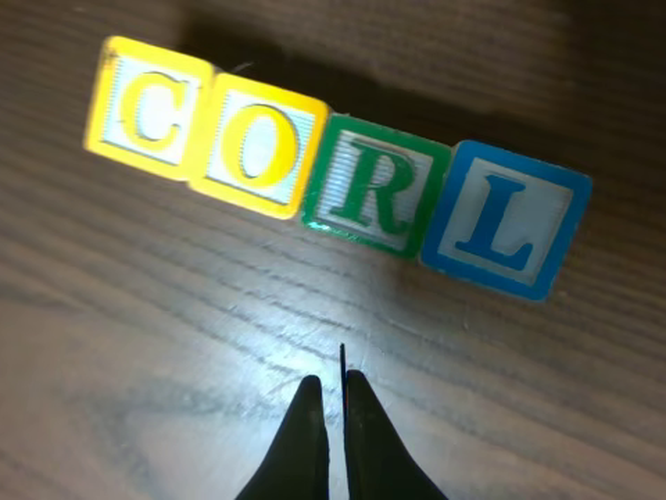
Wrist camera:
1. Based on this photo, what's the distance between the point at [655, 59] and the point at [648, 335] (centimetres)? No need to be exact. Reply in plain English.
Taking depth into account, the point at [655, 59] and the point at [648, 335] are 7 cm apart.
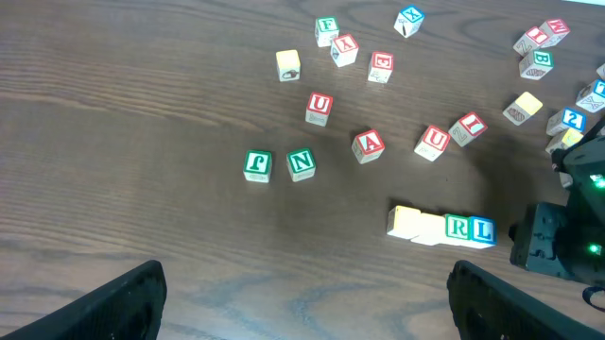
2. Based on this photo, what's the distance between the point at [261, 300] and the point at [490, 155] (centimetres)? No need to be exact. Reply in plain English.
Taking depth into account, the point at [261, 300] and the point at [490, 155] are 36 cm apart.
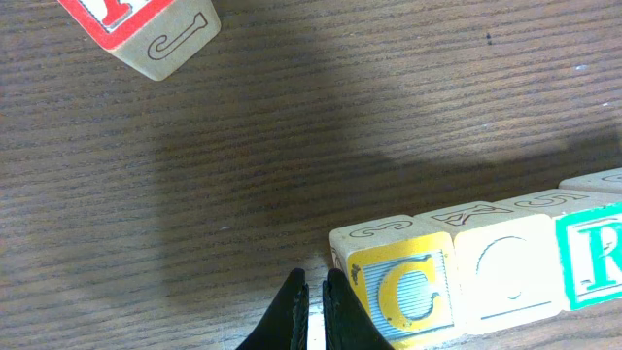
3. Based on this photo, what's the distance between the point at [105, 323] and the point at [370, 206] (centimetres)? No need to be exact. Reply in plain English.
Taking depth into account, the point at [105, 323] and the point at [370, 206] are 10 cm apart.
